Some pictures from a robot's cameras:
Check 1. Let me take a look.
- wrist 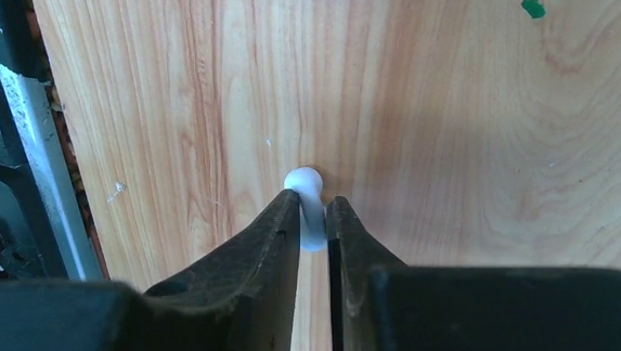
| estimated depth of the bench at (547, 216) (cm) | 13.9 |
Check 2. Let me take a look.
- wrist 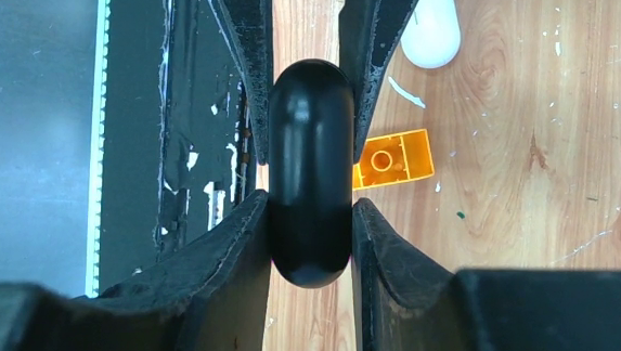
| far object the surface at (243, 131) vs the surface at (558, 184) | surface at (243, 131) |
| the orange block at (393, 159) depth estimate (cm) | 29.9 |
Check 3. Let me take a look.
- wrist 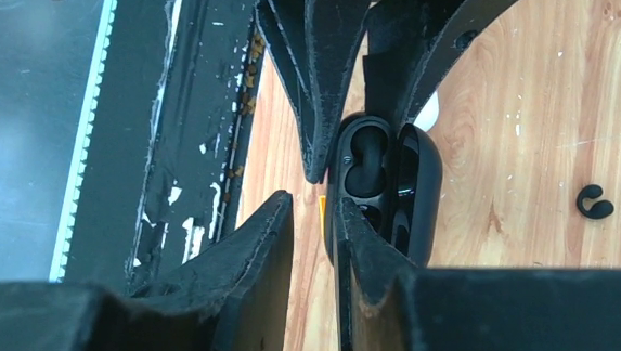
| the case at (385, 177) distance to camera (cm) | 17.6 |
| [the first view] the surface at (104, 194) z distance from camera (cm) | 20.1 |
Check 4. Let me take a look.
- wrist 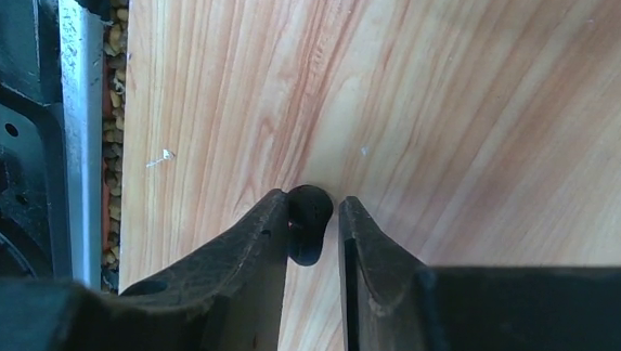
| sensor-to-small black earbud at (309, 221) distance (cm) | 15.8 |
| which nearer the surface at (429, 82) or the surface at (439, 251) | surface at (429, 82) |
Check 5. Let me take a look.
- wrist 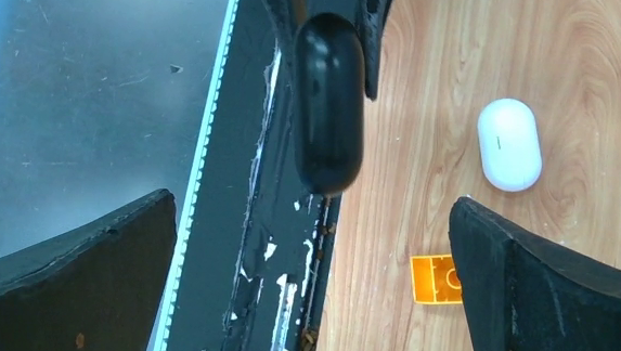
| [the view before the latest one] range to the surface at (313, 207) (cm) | 15.6 |
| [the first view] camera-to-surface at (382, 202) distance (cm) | 15.7 |
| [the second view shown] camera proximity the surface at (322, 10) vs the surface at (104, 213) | surface at (322, 10) |
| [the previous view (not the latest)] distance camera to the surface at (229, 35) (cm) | 13.7 |
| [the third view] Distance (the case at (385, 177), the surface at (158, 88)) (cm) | 26.8 |
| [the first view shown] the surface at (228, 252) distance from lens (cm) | 9.9 |
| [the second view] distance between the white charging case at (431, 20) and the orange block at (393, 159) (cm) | 9.5 |
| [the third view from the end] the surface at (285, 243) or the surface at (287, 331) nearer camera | surface at (285, 243) |
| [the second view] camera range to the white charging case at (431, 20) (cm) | 29.9 |
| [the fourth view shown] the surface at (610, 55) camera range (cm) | 10.3 |
